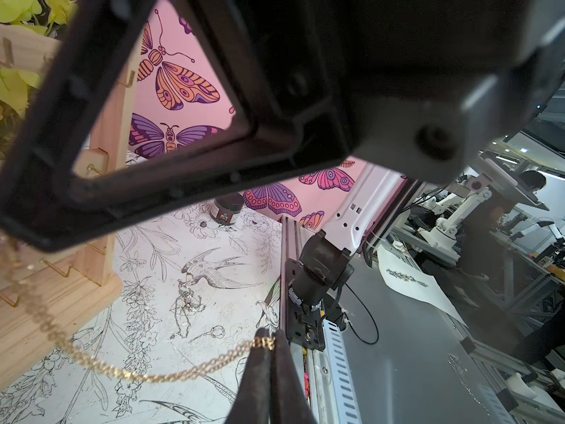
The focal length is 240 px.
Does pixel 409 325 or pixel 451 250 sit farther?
pixel 451 250

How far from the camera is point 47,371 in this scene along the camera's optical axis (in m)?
0.227

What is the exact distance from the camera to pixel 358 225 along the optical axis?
0.377 metres

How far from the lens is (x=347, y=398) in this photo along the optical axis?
36.0 centimetres

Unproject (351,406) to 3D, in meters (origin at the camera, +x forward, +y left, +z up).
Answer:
(0.354, -0.099, -0.264)

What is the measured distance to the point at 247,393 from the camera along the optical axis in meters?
0.064

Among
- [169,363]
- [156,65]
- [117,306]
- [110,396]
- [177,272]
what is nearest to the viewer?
[110,396]

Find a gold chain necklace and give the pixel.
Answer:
(149, 377)

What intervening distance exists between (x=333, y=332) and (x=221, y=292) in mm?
221

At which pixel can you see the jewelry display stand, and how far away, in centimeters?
(108, 136), 23.1 centimeters

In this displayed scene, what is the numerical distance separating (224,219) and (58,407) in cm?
38.8

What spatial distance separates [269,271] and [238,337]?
171 millimetres

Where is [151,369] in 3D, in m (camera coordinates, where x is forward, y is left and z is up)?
(0.272, 0.153, -0.171)

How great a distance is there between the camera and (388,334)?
0.525 meters

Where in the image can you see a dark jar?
(226, 210)

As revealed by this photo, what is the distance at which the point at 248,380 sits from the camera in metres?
0.068

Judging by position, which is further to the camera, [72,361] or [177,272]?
[177,272]

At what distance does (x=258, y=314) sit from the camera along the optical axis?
0.410 m

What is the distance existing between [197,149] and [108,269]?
32.5 cm

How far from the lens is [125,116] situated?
22.5cm
